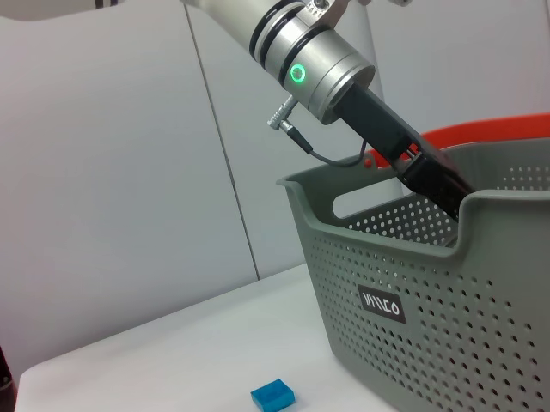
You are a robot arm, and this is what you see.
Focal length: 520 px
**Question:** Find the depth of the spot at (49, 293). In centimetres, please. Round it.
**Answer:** roughly 80cm

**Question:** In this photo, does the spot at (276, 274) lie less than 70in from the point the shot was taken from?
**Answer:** yes

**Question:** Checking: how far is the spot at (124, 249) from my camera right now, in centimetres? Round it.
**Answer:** roughly 83cm

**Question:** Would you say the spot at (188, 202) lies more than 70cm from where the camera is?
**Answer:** yes

